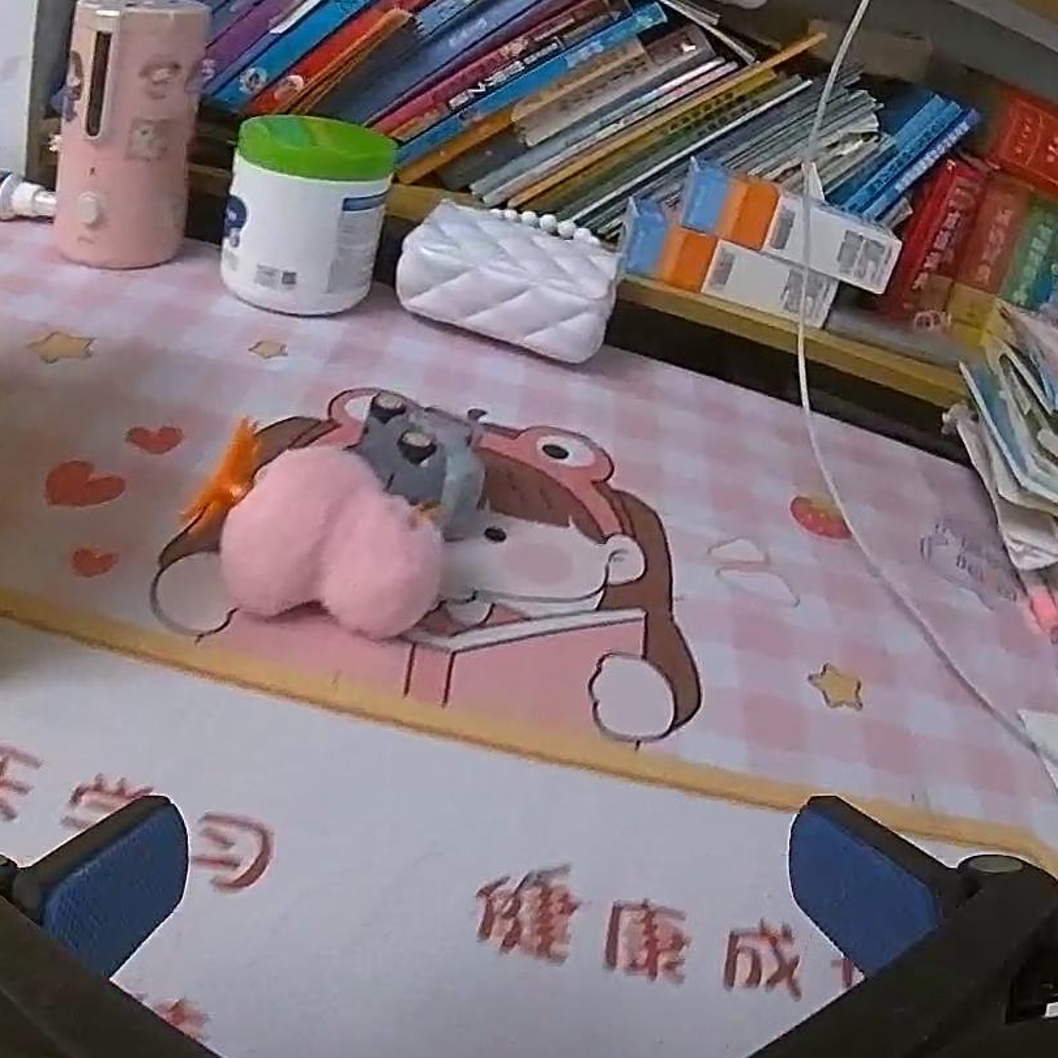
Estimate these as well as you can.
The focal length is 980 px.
Would you mind estimating how wide the white quilted pouch is in inches? Answer: 4.8
In three-dimensional space, how far apart are the green-lidded white jar at pixel (311, 211) and the pink canister at pixel (128, 127) in inches? Answer: 4.9
For this image, determine the depth of the pink canister. Use inches. Answer: 19.2
